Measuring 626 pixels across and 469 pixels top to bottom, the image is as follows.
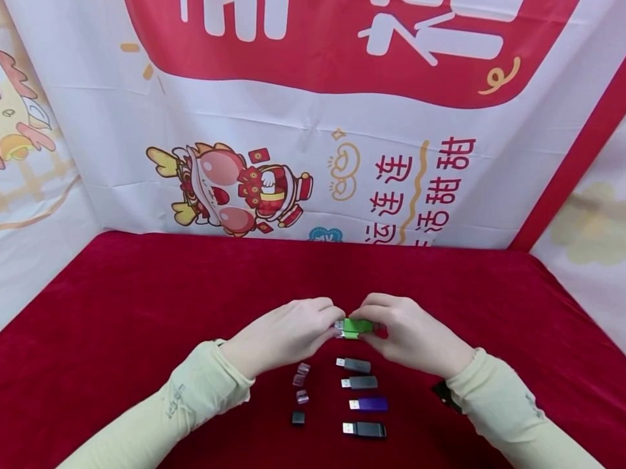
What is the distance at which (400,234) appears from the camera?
0.72 meters

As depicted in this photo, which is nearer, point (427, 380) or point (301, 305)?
point (301, 305)

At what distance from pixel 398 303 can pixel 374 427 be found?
19.1cm

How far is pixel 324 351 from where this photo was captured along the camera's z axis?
495 millimetres

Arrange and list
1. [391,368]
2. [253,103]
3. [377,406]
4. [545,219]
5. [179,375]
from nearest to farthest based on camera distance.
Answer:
1. [179,375]
2. [377,406]
3. [391,368]
4. [253,103]
5. [545,219]

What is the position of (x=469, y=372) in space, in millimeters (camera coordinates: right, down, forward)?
(158, 155, 320)

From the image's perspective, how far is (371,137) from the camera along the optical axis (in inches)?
23.27

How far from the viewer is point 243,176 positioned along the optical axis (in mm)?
624

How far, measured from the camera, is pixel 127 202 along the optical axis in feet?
2.26

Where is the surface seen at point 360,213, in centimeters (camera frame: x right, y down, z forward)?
(10.5, -5.2, 70.2)

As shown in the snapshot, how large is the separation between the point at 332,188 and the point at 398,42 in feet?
0.98

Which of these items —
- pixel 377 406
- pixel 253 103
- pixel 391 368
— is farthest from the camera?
pixel 253 103

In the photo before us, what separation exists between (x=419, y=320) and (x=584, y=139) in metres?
0.56

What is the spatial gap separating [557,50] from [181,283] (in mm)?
753

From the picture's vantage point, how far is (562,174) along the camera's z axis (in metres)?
0.65

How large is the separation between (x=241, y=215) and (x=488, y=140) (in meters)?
0.51

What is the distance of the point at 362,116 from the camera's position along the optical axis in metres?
0.56

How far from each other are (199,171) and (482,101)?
53.9cm

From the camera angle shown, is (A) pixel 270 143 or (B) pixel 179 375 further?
(A) pixel 270 143

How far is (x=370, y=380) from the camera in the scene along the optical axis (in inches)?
17.81

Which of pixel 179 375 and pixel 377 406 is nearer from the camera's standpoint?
pixel 179 375

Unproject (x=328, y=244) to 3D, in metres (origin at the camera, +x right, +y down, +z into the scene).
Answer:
(0.036, 0.026, 0.734)

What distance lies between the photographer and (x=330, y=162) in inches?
24.79
